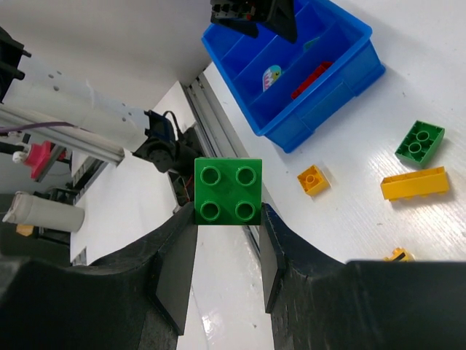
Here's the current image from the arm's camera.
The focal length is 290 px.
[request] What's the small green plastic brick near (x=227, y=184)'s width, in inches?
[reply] 1.2 in.
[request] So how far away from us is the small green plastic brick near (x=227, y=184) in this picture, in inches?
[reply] 5.2 in.
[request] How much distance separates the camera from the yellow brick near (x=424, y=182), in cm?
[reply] 30.3 cm.
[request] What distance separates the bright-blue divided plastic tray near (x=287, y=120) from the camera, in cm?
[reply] 40.8 cm.
